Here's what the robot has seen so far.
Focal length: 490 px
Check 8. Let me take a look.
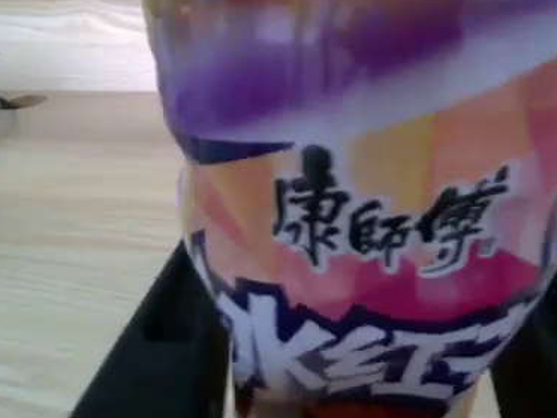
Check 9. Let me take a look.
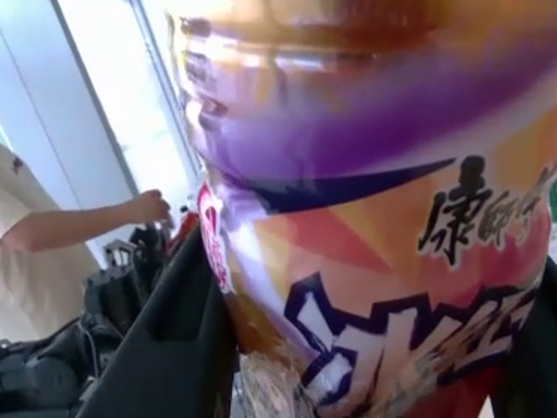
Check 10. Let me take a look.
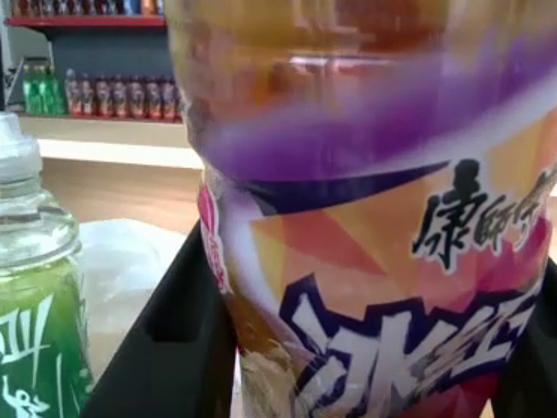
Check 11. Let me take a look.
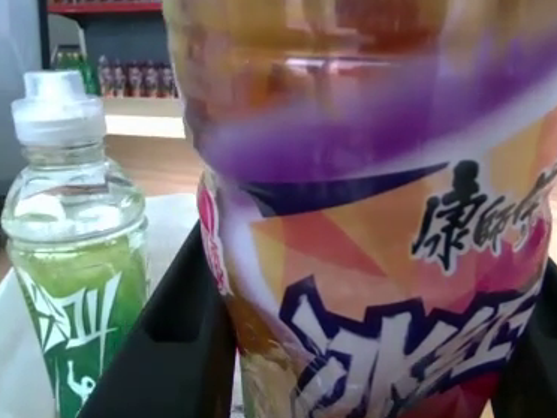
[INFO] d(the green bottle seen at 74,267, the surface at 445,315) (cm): 20.3
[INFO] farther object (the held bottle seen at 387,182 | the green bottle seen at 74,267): green bottle
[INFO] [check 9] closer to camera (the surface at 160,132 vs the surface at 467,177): surface at 467,177
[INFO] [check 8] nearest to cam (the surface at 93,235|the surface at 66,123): surface at 93,235
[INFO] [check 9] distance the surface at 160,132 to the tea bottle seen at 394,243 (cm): 359.7
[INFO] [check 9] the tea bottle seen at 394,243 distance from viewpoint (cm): 6.4
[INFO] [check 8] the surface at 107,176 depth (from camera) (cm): 39.2
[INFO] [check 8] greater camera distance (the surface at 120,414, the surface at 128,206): surface at 128,206
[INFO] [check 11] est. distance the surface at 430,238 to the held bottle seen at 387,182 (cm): 1.0
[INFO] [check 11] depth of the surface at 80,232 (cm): 22.9
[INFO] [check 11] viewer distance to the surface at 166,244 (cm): 34.3
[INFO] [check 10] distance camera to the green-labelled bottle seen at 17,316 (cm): 26.9
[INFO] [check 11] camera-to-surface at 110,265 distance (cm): 24.2
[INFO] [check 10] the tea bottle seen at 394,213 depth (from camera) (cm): 6.0
